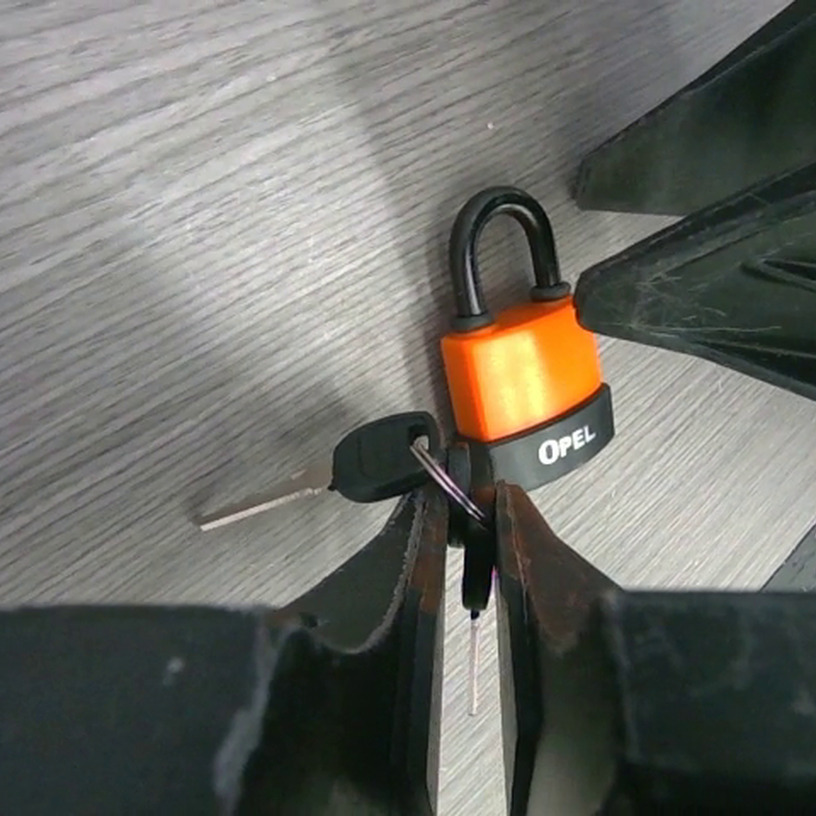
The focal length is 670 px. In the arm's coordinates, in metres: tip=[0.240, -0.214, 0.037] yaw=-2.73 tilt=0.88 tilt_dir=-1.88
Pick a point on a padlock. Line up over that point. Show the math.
Padlock: pixel (531, 400)
Where the gripper would land: (405, 461)
Error right in the picture ≈ 0.022 m
Error up in the picture ≈ 0.018 m
Picture right, in the arm's axes = (cos(yaw), sin(yaw)) = (cos(-2.73), sin(-2.73)) = (-0.916, -0.400)
Picture up, in the arm's axes = (-sin(yaw), cos(yaw)) = (0.400, -0.916)
Move = error right × picture right + error up × picture up = 0.022 × (-0.916, -0.400) + 0.018 × (0.400, -0.916) = (-0.013, -0.025) m
Target = tip + move = (0.240, -0.214) + (-0.013, -0.025) = (0.227, -0.239) m
Distance to move = √((-0.013)² + (-0.025)²) = 0.028 m
Lined up already (within 0.02 m)? 0.028 ≥ 0.02, so no
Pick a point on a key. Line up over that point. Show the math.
Key: pixel (373, 463)
Where the gripper would land: (405, 461)
Error right in the picture ≈ -0.023 m
Error up in the picture ≈ 0.011 m
Picture right, in the arm's axes = (cos(yaw), sin(yaw)) = (cos(-2.73), sin(-2.73)) = (-0.916, -0.400)
Picture up, in the arm's axes = (-sin(yaw), cos(yaw)) = (0.400, -0.916)
Move = error right × picture right + error up × picture up = -0.023 × (-0.916, -0.400) + 0.011 × (0.400, -0.916) = (0.025, -0.001) m
Target = tip + move = (0.240, -0.214) + (0.025, -0.001) = (0.265, -0.215) m
Distance to move = √(0.025² + (-0.001)²) = 0.025 m
Lined up already (within 0.02 m)? 0.025 ≥ 0.02, so no
